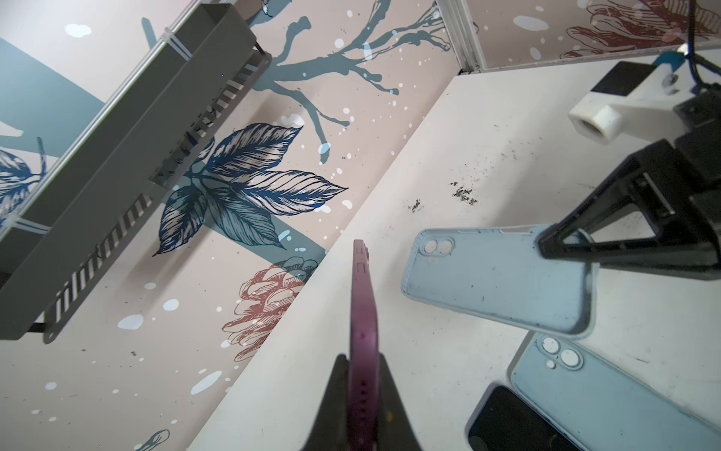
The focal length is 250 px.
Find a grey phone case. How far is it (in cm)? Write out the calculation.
Location: (492, 279)
Opposite edges: (493, 319), (517, 227)
Size in pixels = sqrt((517 - 493)^2 + (319 - 227)^2) = 95 px
True size: about 7.5 cm
Depth = focal length * true size / size in pixels = 250 * 7.5 / 95 = 19.7 cm
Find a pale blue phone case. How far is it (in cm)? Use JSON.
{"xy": [609, 414], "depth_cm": 22.9}
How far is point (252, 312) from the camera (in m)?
0.560
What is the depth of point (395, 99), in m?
0.589
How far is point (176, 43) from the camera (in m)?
0.325
